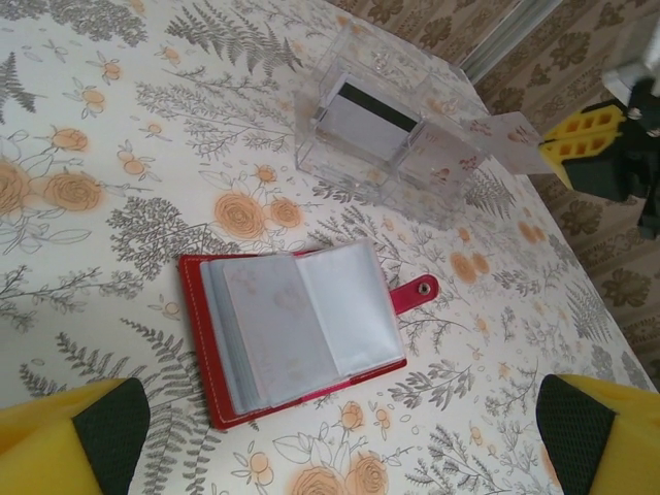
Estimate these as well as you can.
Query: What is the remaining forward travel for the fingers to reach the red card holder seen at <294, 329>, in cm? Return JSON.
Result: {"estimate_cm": 14.3}
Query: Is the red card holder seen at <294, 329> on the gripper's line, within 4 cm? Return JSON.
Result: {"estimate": false}
